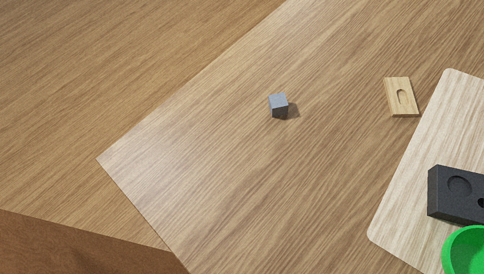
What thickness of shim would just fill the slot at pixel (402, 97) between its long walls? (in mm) 18
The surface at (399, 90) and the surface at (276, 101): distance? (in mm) 233
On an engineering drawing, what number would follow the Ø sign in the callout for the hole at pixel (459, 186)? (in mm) 32
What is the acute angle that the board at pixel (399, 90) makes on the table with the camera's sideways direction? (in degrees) 87
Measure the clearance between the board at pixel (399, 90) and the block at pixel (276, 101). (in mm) 184
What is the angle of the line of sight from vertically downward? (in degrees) 28
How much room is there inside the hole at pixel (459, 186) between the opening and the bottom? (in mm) 5
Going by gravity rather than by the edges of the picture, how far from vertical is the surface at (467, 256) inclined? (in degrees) 90
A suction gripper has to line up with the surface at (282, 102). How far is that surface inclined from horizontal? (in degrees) 0
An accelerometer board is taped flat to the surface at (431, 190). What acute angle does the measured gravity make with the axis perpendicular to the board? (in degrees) 90
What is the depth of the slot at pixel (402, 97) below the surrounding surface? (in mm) 5
